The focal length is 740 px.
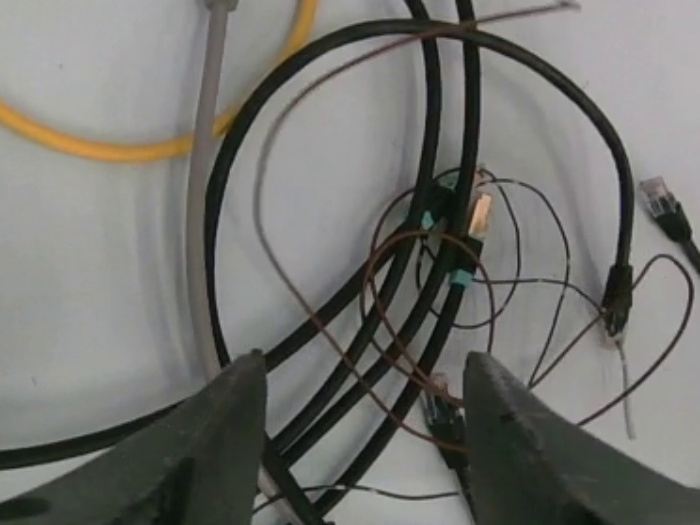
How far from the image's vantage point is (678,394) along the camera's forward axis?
1.278 feet

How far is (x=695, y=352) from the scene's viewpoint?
1.305 ft

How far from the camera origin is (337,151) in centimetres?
29.8

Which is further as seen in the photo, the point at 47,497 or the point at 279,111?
the point at 279,111

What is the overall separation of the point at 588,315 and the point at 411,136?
0.424 ft

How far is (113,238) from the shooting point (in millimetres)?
256

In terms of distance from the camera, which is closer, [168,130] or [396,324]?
[168,130]

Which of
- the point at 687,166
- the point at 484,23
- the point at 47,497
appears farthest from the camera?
the point at 687,166

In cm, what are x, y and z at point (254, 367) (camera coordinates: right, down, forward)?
(-1.8, 2.0, 13.7)

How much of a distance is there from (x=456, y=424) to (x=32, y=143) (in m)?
0.20

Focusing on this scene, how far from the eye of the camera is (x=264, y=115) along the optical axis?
0.28 meters

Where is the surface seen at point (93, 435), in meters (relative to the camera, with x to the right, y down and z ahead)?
(-0.084, 0.057, 0.242)

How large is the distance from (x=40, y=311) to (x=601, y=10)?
11.85 inches

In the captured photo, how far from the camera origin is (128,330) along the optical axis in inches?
10.12

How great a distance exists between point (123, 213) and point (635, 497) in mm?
217

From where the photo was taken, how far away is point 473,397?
0.13 m

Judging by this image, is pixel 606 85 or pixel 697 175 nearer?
pixel 606 85

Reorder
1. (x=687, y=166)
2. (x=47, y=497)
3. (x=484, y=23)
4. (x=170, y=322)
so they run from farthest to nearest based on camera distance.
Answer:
(x=687, y=166) → (x=484, y=23) → (x=170, y=322) → (x=47, y=497)

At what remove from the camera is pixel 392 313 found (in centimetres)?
30.5

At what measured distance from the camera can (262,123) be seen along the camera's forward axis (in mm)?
284

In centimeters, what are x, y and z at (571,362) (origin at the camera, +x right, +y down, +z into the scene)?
(10.8, 4.9, 35.4)

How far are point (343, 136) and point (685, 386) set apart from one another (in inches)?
9.41

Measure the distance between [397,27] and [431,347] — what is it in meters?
0.13
